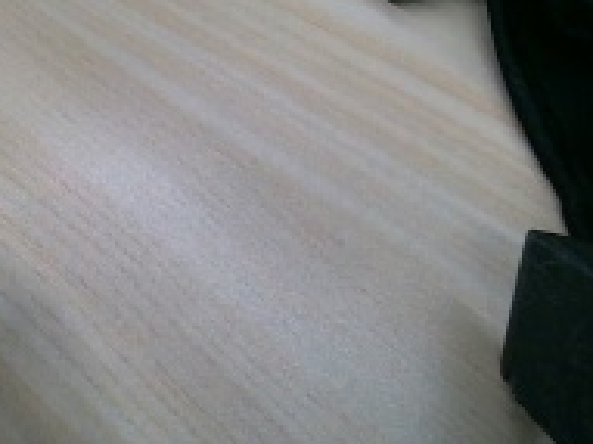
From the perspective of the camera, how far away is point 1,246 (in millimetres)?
104

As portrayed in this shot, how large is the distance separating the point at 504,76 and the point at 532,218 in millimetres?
30

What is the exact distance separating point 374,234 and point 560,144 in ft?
0.122

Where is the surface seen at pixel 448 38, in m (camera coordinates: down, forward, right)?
(-0.036, 0.140, 0.029)

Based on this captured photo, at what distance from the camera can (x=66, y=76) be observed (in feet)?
0.401

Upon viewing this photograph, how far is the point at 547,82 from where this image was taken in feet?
0.433

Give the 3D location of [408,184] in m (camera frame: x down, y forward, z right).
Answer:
(-0.006, 0.122, 0.018)

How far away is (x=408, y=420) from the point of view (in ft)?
0.337

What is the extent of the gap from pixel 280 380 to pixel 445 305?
0.029 metres

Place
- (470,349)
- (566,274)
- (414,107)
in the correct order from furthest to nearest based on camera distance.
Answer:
(414,107) → (470,349) → (566,274)

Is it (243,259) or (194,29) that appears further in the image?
(194,29)

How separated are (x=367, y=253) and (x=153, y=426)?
1.74 inches

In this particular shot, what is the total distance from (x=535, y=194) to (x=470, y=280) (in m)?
0.022

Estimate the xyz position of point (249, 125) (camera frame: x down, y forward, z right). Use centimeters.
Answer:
(-1.7, 12.3, -0.9)

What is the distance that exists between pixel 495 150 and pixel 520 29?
2.6 cm

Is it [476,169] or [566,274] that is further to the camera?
[476,169]

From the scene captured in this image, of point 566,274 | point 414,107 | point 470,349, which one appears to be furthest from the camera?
point 414,107

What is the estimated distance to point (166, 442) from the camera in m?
0.095

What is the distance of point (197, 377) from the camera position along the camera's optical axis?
0.100 metres

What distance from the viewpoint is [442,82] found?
0.135m

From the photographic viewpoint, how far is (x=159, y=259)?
108 mm

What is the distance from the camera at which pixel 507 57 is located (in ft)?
0.442
